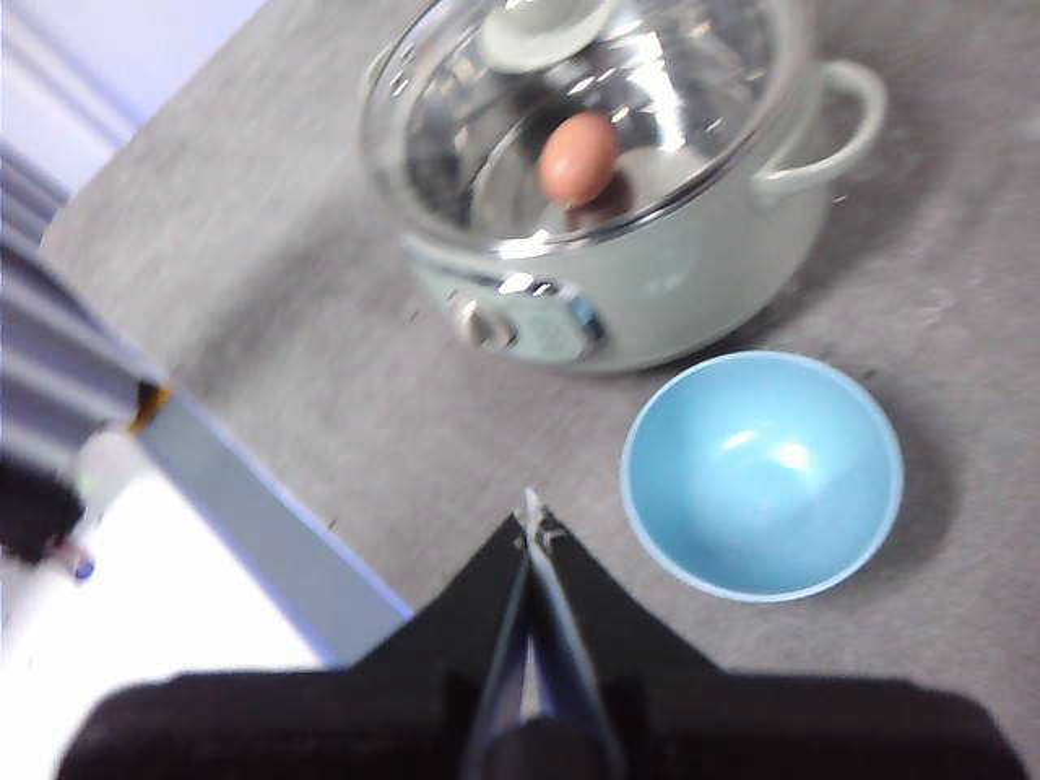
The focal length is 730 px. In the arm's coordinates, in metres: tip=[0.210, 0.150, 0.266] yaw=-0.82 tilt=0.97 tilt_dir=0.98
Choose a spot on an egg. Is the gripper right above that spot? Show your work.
Egg: pixel (579, 158)
Spot straight below the gripper: (698, 730)
Offset right in the image ≈ -0.023 m
Offset up in the image ≈ 0.284 m
Image right, in the arm's axes = (cos(yaw), sin(yaw)) = (cos(-0.82), sin(-0.82)) = (0.682, -0.731)
Image up, in the arm's axes = (-sin(yaw), cos(yaw)) = (0.731, 0.682)
Move = offset right · image right + offset up · image up = -0.023 · (0.682, -0.731) + 0.284 · (0.731, 0.682) = (0.192, 0.211) m
New position = tip + move = (0.210, 0.150) + (0.192, 0.211) = (0.402, 0.361) m
Length of the move = √(0.192² + 0.211²) = 0.285 m
Lined up (within 0.02 m)? 0.285 ≥ 0.02, so no
